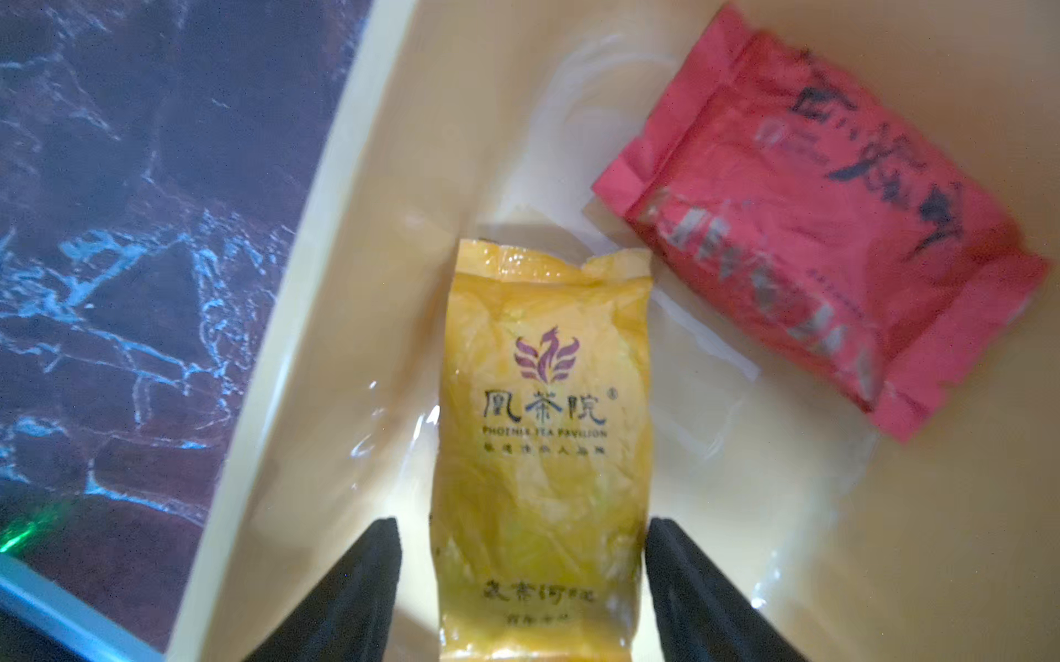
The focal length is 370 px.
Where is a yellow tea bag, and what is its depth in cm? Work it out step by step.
Position in the image: (542, 470)
Edge pixels: (439, 449), (651, 460)
Size in pixels = √((651 - 439)² + (460 - 449)²) = 212 px
True size ≈ 5.2 cm
Distance = focal length · true size / size in pixels = 370 · 5.2 / 212 = 9.1 cm
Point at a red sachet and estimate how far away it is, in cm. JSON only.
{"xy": [822, 224], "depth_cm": 8.3}
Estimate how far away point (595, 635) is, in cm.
8.8
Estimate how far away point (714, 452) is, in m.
0.122
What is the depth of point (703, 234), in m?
0.088
